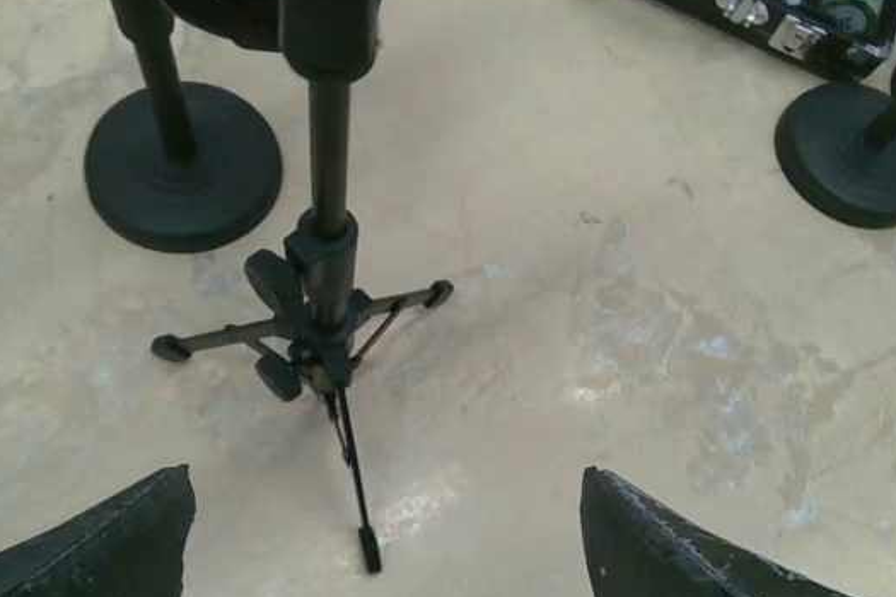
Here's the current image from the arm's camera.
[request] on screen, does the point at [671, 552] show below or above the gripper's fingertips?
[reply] Below.
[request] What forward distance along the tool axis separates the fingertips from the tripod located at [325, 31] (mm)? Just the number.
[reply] 72
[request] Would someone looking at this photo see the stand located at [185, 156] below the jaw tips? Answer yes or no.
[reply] No.
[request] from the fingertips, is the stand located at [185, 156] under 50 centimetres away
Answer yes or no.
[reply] Yes.
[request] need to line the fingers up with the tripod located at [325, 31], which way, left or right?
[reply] left
